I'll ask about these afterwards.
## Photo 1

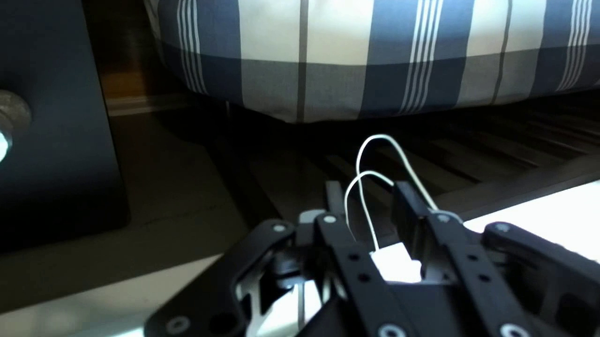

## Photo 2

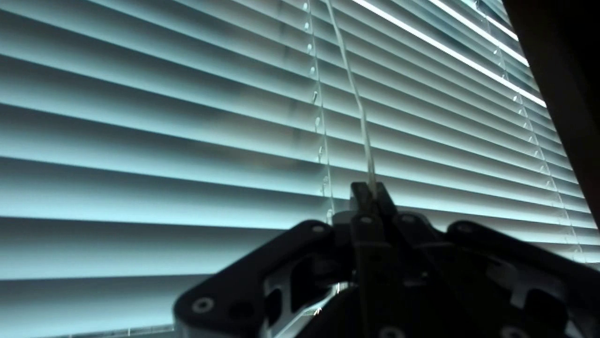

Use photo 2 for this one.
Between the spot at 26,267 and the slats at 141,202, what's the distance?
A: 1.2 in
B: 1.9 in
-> B
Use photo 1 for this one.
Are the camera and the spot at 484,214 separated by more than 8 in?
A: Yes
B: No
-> A
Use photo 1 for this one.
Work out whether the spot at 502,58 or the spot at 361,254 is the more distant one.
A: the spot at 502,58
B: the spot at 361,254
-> A
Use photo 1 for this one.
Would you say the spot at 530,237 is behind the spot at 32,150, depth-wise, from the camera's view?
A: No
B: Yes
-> A
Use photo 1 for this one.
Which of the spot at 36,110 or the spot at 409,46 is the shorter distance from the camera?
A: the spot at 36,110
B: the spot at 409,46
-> A
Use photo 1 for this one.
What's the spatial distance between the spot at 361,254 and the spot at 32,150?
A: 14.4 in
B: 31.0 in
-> A
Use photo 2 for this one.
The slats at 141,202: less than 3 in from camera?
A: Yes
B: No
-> B
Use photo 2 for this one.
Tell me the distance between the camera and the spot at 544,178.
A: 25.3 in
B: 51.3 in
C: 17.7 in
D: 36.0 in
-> C
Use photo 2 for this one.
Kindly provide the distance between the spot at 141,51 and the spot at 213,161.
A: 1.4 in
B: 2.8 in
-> B
